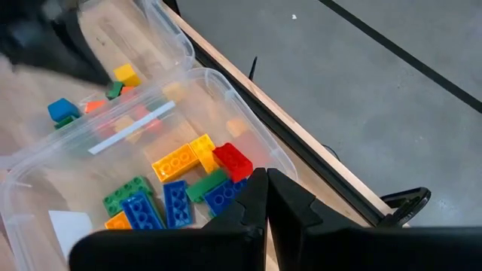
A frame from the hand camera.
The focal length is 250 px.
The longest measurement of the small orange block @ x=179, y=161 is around six centimetres.
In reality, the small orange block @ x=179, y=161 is four centimetres wide.
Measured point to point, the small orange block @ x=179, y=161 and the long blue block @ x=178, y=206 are seven centimetres apart.
